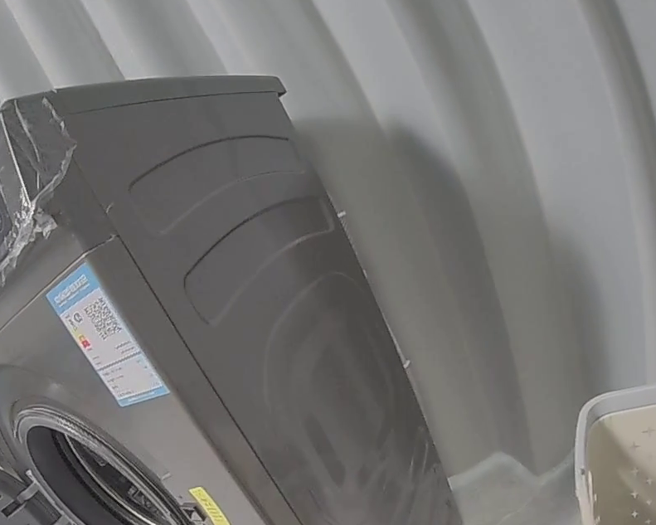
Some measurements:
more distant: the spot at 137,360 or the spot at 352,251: the spot at 352,251
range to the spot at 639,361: 65 cm
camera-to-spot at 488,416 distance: 86 cm
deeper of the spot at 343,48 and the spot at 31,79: the spot at 31,79
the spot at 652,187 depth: 58 cm
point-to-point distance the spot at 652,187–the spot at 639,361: 29 cm
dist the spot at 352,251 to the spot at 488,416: 52 cm
